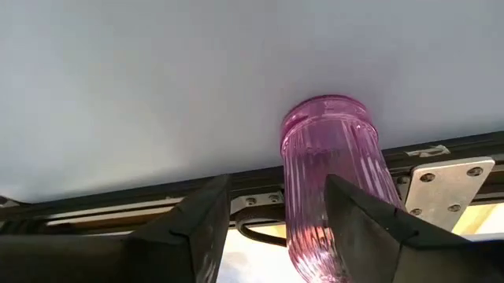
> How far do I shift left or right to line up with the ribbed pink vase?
right: 0.033 meters
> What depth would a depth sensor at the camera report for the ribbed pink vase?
around 0.149 meters
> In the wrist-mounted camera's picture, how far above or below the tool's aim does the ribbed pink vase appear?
up: 0.007 meters
